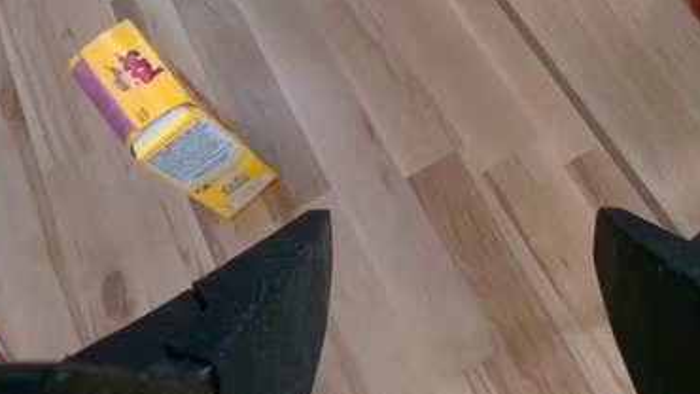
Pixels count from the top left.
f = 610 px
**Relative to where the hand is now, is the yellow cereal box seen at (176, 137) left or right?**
left

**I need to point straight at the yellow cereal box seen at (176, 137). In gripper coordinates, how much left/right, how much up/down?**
left 126 mm; down 54 mm

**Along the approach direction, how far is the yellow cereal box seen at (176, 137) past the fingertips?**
about 183 mm

